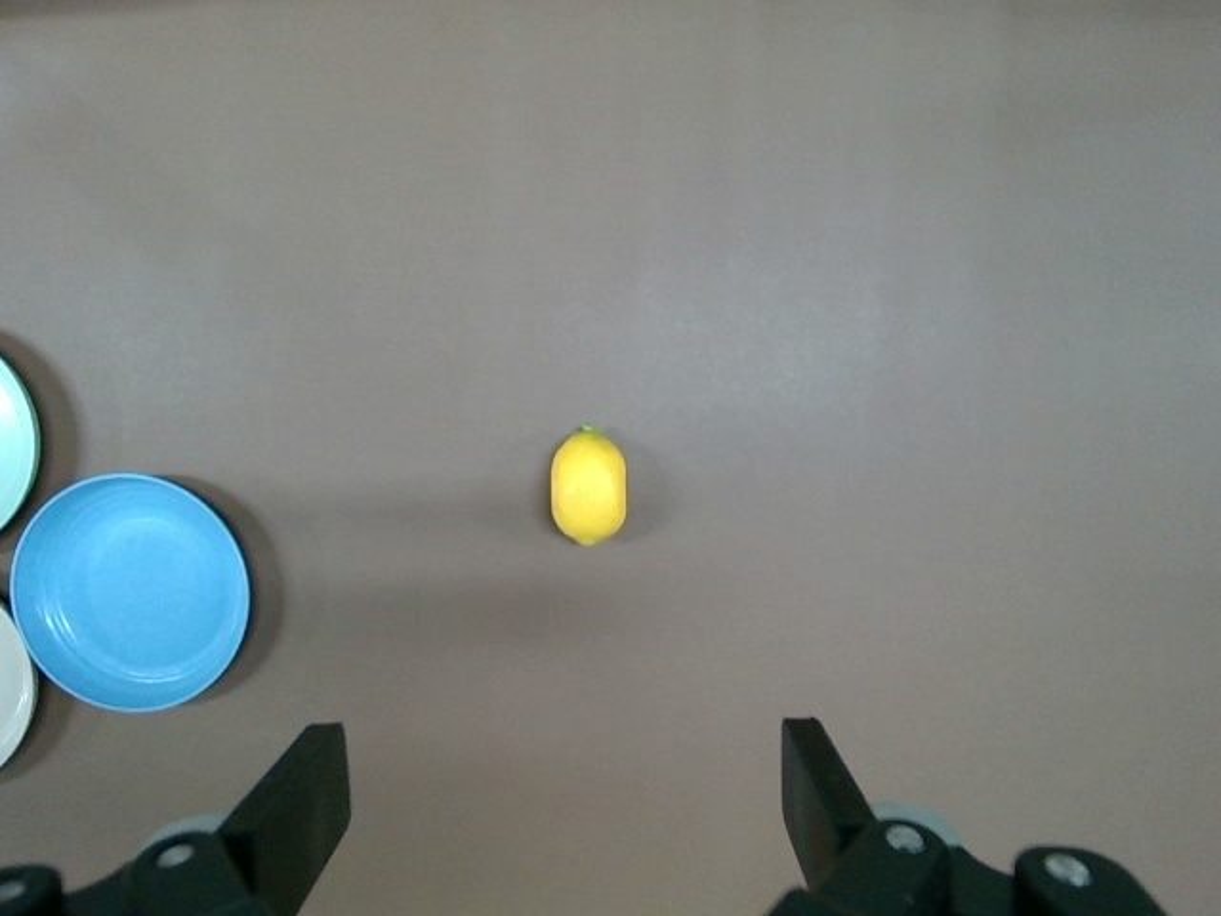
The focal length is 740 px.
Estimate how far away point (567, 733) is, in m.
0.608
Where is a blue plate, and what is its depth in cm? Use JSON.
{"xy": [128, 600], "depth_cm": 60.9}
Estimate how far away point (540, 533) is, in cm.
60.1
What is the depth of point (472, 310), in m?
0.594
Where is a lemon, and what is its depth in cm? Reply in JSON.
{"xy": [586, 466], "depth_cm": 53.9}
